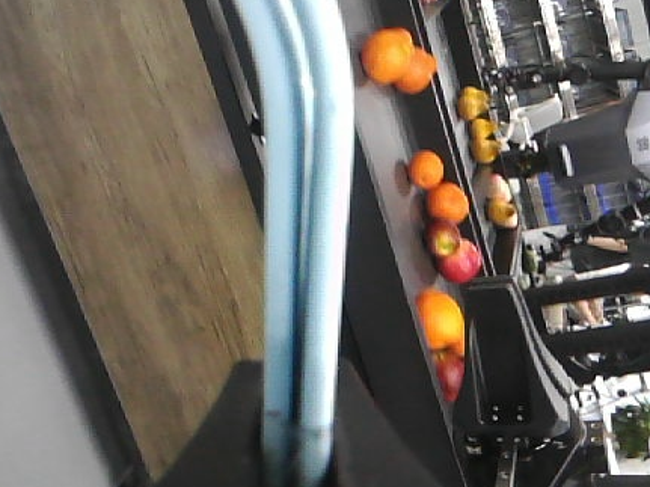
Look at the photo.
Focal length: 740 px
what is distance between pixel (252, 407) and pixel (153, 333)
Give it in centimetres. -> The Euclidean distance from pixel (252, 407) to pixel (153, 333) measures 125.3 cm.
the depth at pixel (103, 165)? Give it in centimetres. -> The camera sees pixel (103, 165) at a depth of 122.0 cm.
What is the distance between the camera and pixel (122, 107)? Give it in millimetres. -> Looking through the camera, pixel (122, 107) is about 1174 mm away.
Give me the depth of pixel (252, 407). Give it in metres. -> In this image, the depth of pixel (252, 407) is roughly 0.099 m.
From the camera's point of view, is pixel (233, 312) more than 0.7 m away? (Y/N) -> Y.
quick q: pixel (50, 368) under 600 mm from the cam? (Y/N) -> N.
